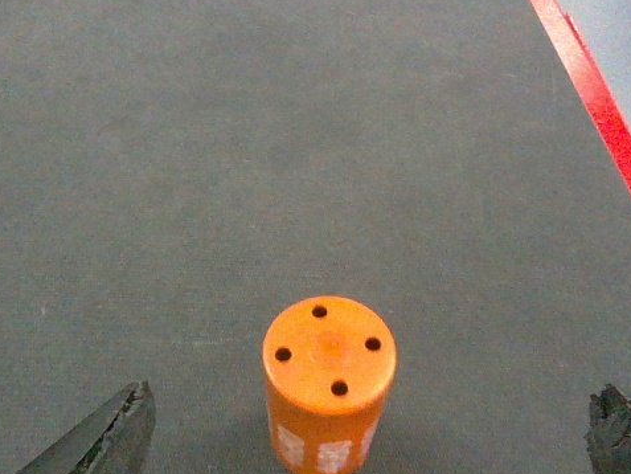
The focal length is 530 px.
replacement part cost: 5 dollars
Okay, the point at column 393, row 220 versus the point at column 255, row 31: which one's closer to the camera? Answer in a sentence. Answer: It looks like the point at column 393, row 220 is nearer.
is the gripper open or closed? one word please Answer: open
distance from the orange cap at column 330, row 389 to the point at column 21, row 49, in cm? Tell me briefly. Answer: Roughly 44.6 cm.
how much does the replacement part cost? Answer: 5 dollars
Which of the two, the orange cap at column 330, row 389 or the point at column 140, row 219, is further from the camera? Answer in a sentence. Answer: The point at column 140, row 219 is more distant.
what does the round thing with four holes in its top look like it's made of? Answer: it looks like it's made of plastic.
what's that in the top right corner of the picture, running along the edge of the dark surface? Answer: it's a red strip along the edge of the surface.
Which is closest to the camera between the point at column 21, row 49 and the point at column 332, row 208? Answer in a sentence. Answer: The nearer one is the point at column 332, row 208.
